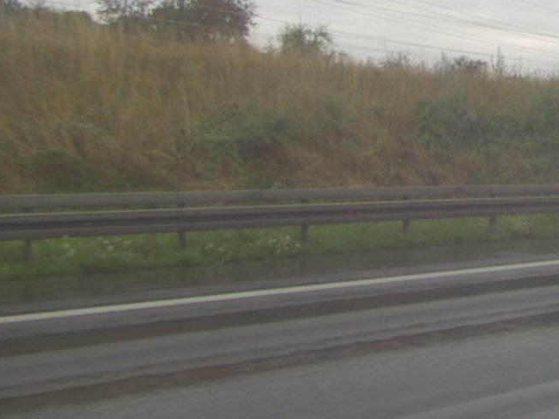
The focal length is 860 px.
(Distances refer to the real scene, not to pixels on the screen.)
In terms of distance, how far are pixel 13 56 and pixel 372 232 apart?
846 cm

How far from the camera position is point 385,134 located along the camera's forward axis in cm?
1997

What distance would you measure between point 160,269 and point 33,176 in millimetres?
4532

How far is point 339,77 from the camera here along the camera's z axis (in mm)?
22643

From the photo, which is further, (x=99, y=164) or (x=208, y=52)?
(x=208, y=52)

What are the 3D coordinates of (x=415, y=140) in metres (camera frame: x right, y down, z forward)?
(3.22, -1.56, 20.24)

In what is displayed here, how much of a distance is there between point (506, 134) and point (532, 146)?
29.0 inches

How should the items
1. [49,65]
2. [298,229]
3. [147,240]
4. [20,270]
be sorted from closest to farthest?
[20,270] → [147,240] → [298,229] → [49,65]

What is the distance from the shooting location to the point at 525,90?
2230 cm

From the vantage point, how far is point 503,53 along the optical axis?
2811cm

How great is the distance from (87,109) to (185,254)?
617 centimetres

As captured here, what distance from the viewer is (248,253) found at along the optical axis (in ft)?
41.7

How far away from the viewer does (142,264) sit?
39.5ft

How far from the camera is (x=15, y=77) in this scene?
58.0 ft

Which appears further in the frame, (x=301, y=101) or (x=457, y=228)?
(x=301, y=101)

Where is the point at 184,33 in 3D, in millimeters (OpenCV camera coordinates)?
(-2289, -4230, 22140)

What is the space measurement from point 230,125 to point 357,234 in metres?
4.99

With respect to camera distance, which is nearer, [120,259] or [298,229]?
[120,259]

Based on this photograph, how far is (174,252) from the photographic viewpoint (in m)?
12.3

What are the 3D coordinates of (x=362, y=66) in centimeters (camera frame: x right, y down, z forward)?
(230, -377, 2357)

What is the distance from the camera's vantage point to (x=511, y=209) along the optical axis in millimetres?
15380

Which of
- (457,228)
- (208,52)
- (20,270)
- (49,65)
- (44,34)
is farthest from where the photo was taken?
(208,52)

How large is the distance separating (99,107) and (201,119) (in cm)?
196
